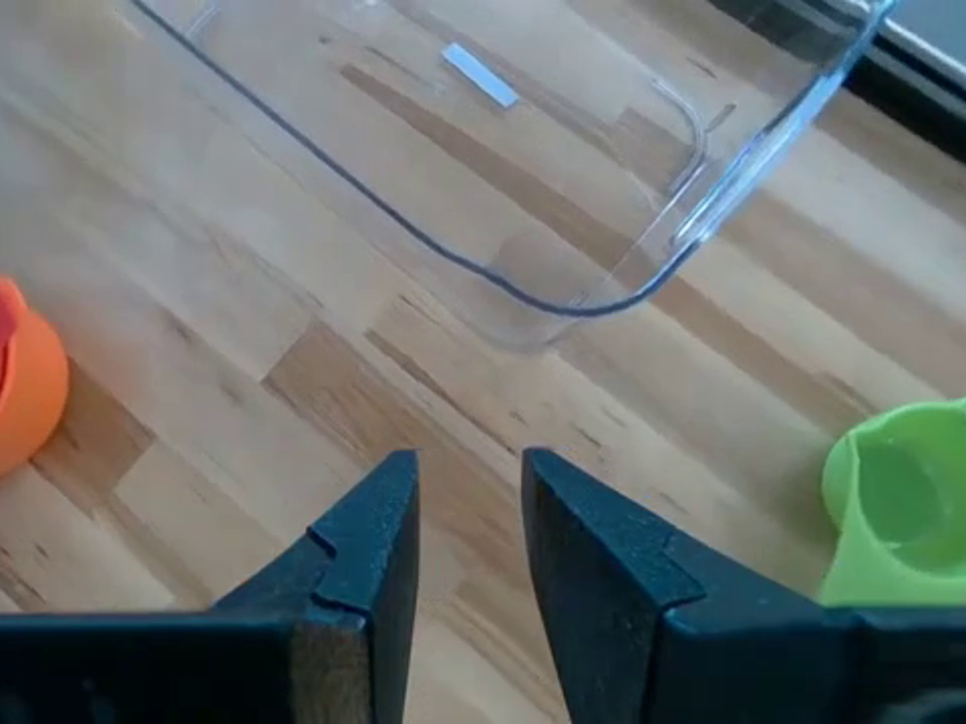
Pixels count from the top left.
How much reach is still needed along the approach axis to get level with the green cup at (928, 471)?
13.7 cm
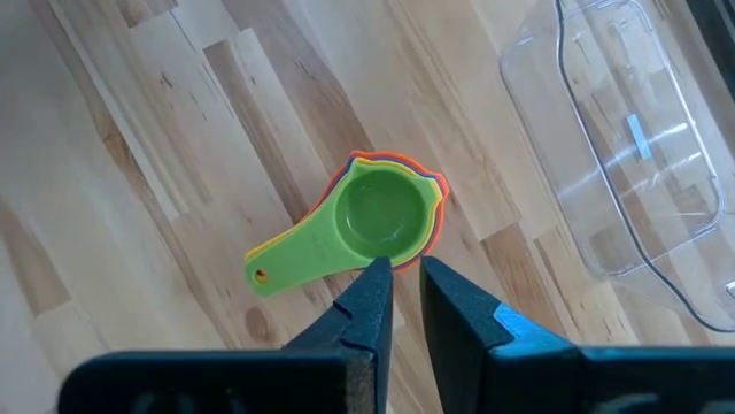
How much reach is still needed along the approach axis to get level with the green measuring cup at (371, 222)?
15.4 cm
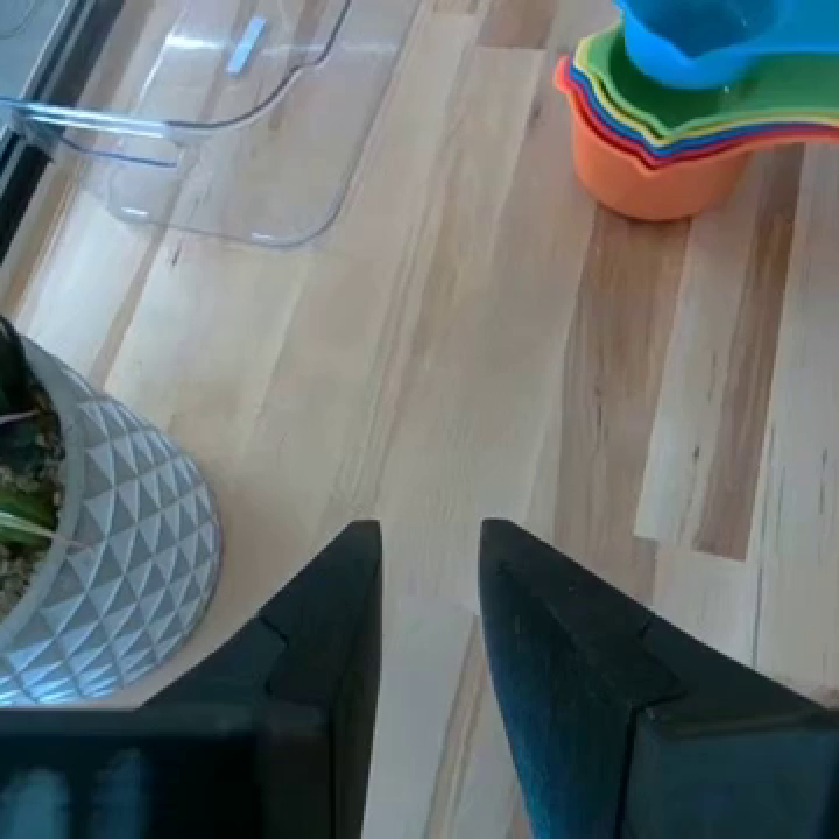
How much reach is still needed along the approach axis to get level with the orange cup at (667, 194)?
24.9 cm
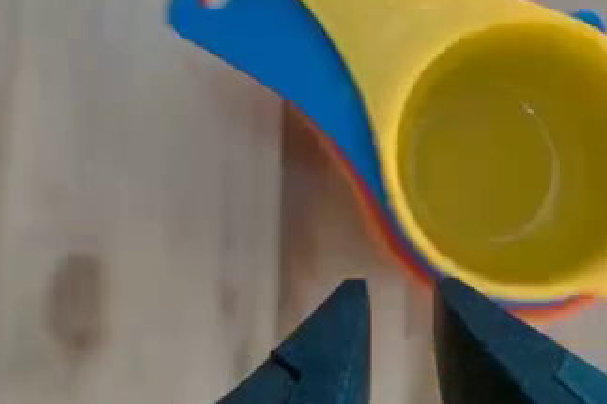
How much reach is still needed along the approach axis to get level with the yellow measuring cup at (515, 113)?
7.9 cm
